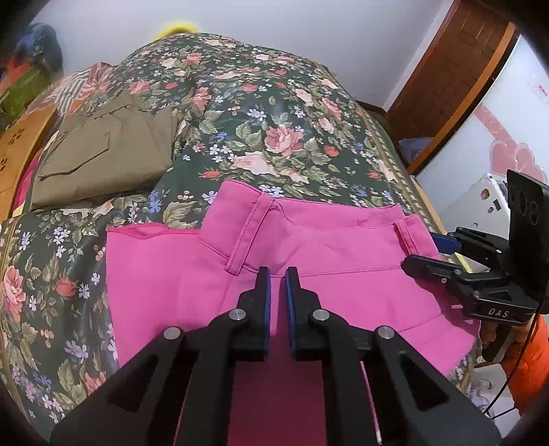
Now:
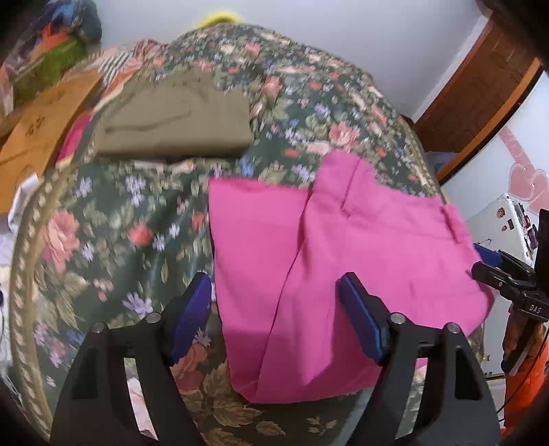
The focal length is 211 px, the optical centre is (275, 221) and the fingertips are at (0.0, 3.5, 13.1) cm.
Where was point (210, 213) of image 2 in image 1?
[106, 267]
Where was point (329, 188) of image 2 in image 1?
[214, 237]
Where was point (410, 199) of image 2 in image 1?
[352, 217]
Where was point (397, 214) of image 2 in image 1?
[320, 251]
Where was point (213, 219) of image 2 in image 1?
[108, 274]
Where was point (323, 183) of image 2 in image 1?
[206, 230]
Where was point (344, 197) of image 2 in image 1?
[231, 249]
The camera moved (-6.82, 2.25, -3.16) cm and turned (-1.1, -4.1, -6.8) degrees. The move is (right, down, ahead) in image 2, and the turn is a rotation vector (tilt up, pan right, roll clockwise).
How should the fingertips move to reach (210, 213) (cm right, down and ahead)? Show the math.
Match in image 1: (106, 267)
Lens distortion: too large to triangulate
Depth by eye ≈ 14.9 cm
Right of the camera ≈ -4.8 cm
Down from the camera ≈ -0.6 cm
Offset = (right, down, depth) - fingertips = (-4.8, -0.6, 14.9) - (0.0, 3.5, 13.1) = (-4.8, -4.1, 1.8) cm
Between the fingers? no
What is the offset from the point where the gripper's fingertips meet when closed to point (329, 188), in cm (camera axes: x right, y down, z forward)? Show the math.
Match in image 1: (214, 237)
Lens distortion: small
Corrected for the turn = (214, 237) rotated by (1.1, 4.1, 6.8) degrees = (229, 226)
Parallax in x = 229 - 329 = -100 px
Pixels from centre = 229 - 275 = -46 px
Depth = (focal length × move right - pixels from centre × move ahead) / parallax = (211 × (-6.82) - (-46) × (-3.16)) / (-100) = (-1439.02 - 145.36) / (-100) = -1584.38 / (-100) = 15.8 cm
Right of the camera ≈ 4.2 cm
Down from the camera ≈ -2.5 cm
Offset = (right, down, depth) - fingertips = (4.2, -2.5, 15.8) - (0.0, 3.5, 13.1) = (4.2, -6.0, 2.7) cm
Between the fingers? no
